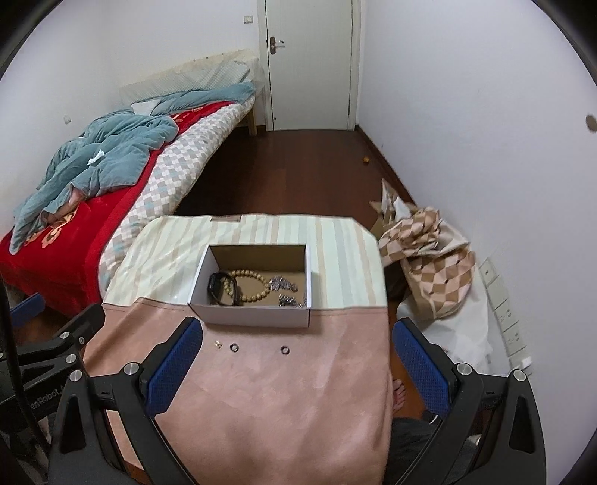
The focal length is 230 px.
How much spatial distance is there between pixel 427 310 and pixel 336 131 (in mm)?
2126

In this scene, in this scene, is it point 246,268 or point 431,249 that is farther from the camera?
point 431,249

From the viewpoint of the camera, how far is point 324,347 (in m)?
0.34

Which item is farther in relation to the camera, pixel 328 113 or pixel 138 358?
pixel 328 113

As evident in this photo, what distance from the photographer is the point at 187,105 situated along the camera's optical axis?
1433 mm

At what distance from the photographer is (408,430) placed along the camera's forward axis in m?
0.25

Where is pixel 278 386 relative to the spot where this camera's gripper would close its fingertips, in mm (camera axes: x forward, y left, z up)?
(165, 27, -157)

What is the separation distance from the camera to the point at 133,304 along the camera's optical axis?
35.3 cm

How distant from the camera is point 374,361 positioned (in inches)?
12.34

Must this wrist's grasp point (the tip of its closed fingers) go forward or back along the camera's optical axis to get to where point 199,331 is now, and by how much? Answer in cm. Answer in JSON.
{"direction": "back", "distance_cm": 2.8}

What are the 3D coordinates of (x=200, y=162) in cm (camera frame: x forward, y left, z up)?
(82.5, 39.1, 37.1)

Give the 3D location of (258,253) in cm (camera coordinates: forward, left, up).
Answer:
(39.8, 6.6, 0.1)

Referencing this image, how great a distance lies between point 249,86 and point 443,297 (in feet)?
6.60

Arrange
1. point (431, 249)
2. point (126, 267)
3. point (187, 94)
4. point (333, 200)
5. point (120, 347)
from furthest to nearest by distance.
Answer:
1. point (187, 94)
2. point (333, 200)
3. point (431, 249)
4. point (126, 267)
5. point (120, 347)

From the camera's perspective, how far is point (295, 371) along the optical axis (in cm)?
31.0

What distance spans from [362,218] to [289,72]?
65.02 inches

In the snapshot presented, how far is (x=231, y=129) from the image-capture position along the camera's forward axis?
122.8 centimetres

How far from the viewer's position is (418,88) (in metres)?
0.87

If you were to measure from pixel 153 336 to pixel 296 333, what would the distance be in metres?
0.26

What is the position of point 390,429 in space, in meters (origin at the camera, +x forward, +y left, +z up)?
(0.252, -0.141, -0.267)

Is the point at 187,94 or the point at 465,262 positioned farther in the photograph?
the point at 187,94

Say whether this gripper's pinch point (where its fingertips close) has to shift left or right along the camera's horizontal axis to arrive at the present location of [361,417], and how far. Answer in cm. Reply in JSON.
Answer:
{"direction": "right", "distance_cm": 9.1}

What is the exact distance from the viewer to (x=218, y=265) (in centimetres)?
42.4

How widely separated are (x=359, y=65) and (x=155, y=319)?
2.48 m

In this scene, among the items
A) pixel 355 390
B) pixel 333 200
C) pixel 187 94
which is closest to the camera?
pixel 355 390

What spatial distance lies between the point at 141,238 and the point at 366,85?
2143 millimetres

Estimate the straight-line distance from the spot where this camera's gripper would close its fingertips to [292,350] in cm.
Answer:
23.3
